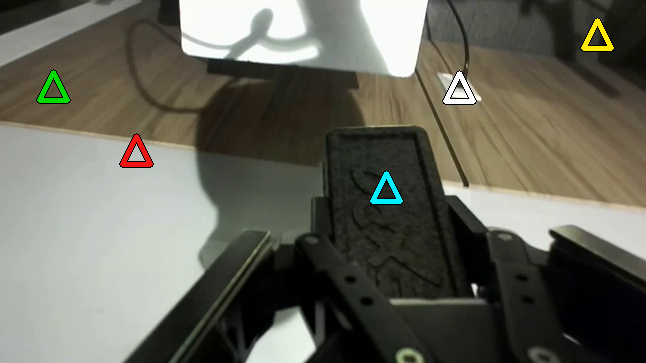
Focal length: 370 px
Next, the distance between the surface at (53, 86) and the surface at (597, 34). Looks like 1532 mm.
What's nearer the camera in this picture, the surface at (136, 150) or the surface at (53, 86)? The surface at (136, 150) is closer to the camera.
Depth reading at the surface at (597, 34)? I'd estimate 1204 mm.
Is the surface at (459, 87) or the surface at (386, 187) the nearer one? The nearer one is the surface at (386, 187).
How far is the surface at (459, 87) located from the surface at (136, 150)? Roughly 741 mm in a straight line.
